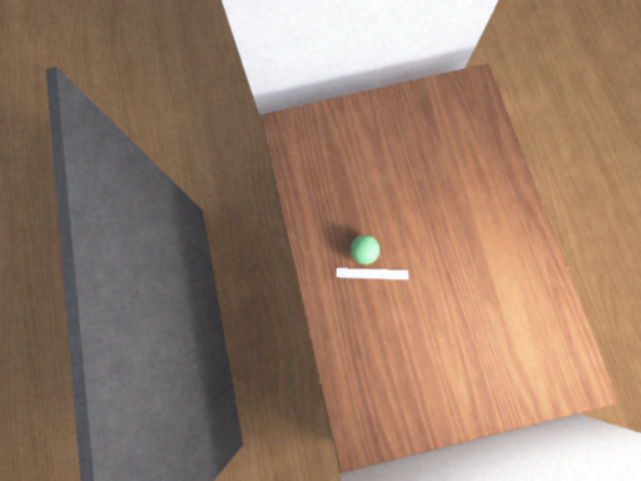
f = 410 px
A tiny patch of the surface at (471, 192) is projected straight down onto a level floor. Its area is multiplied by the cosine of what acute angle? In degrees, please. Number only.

0

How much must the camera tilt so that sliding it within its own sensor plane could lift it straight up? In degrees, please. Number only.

76

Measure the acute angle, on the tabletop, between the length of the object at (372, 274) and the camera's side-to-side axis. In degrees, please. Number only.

2

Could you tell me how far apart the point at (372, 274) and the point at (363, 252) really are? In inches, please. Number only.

3.0

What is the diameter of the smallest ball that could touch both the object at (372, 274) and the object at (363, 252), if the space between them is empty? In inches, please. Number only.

0.7

